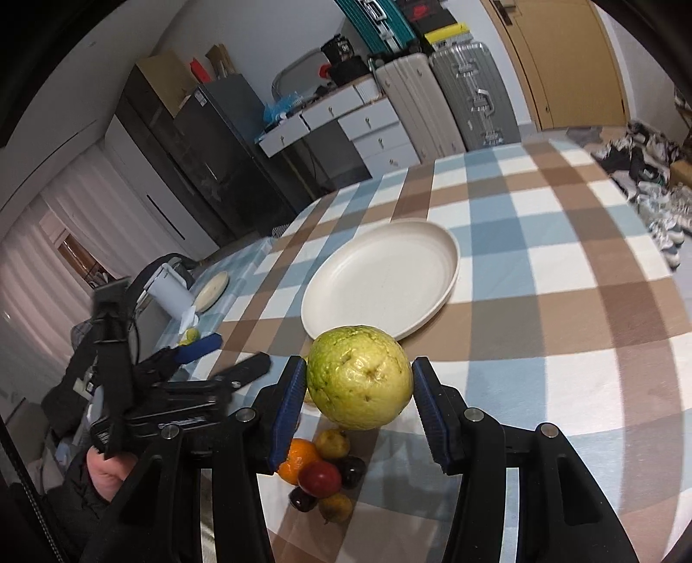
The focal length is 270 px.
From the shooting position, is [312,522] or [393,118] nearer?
[312,522]

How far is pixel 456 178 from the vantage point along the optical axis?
0.433 meters

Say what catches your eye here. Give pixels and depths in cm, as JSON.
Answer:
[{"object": "guava", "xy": [359, 376], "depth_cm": 10.1}]

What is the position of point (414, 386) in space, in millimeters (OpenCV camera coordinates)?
(24, 38, 109)

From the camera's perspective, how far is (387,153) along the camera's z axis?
1.646 m

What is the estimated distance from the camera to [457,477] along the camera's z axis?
15.1cm

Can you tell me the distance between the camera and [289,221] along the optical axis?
249.8 centimetres

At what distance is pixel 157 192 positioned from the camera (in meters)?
2.675

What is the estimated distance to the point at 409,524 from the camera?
0.457ft

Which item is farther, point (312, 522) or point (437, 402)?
point (312, 522)

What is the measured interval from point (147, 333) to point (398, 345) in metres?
1.464

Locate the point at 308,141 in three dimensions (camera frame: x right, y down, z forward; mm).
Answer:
(-499, -1561, 2270)

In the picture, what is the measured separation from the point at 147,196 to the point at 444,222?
4094 millimetres

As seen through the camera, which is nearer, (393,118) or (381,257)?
(381,257)

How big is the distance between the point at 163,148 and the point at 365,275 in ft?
11.034

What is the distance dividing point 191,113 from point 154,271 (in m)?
1.508

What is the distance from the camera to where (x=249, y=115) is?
186.4 centimetres

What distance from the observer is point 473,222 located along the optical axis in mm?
327
